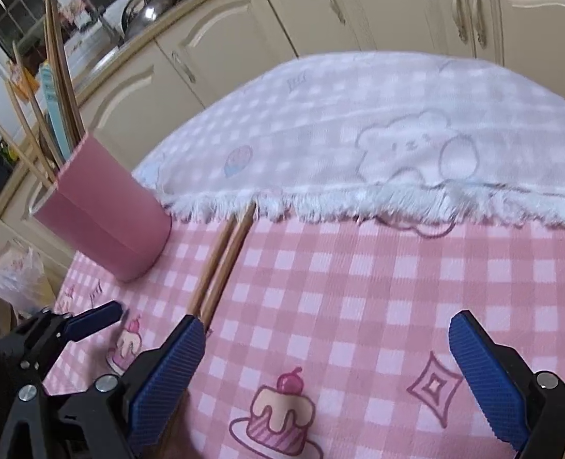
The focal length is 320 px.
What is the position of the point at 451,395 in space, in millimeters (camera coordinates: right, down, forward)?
(70, 73, 111)

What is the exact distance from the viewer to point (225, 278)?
8.20 inches

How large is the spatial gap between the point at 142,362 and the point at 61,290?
1.135 feet

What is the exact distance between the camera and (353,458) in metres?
0.115

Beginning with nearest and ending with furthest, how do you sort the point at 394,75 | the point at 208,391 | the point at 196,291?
the point at 208,391
the point at 196,291
the point at 394,75

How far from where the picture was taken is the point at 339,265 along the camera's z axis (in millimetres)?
174

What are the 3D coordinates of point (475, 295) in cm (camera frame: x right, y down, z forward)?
(8.9, 3.2, 12.8)

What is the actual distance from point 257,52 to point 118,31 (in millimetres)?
717

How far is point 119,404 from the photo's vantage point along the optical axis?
0.069 meters

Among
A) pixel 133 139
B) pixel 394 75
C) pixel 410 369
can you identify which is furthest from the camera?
pixel 133 139

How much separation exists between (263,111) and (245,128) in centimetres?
2.5

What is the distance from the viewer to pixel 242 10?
96.6cm

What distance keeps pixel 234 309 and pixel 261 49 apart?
1172 millimetres

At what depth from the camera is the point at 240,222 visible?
0.225 metres

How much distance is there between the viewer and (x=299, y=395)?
0.476ft

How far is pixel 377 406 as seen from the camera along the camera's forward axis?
0.409ft

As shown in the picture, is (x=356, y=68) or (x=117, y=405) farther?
(x=356, y=68)

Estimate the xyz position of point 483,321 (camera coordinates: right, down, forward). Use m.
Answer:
(0.090, 0.043, 0.120)

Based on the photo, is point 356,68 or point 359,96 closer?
point 359,96

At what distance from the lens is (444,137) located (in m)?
0.179

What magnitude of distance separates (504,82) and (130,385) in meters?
0.281

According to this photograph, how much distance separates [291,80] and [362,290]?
9.27 inches

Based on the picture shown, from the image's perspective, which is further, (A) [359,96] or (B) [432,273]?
(A) [359,96]
